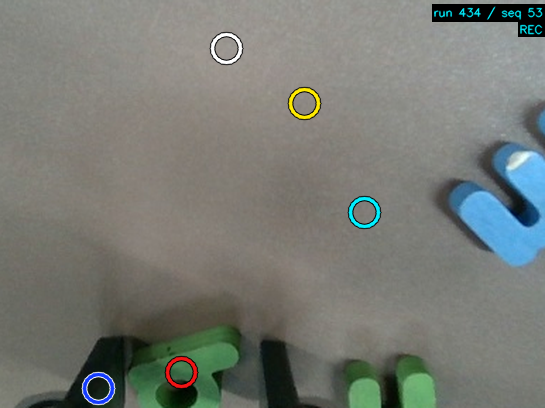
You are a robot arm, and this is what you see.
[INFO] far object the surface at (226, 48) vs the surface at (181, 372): The surface at (181, 372)
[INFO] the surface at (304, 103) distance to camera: 13.5 centimeters
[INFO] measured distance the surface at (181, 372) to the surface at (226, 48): 8.7 centimeters
